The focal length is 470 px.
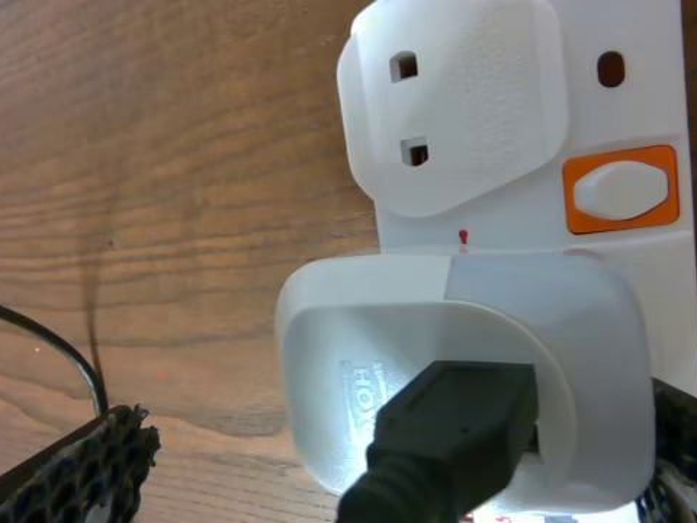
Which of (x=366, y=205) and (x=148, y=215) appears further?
(x=148, y=215)

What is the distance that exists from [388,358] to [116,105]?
0.157 metres

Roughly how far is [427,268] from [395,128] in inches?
1.52

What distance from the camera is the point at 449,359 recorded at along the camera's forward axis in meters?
0.074

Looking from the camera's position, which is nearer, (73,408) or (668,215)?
(668,215)

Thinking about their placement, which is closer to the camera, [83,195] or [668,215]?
[668,215]

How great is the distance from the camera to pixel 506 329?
0.232 feet

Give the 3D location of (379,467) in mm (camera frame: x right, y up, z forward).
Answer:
(3, -20, 46)

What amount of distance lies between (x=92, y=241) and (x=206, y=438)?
0.094 m

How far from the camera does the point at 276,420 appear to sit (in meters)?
0.171

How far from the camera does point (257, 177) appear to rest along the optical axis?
15.7cm

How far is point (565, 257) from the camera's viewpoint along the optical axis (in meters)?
0.077

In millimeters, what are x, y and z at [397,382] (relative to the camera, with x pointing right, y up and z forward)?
(8, -21, 80)

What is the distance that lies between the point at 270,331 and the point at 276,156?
6.0cm

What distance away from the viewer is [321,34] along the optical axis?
138 mm

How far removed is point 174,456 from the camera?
0.655ft

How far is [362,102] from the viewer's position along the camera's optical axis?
0.348 feet

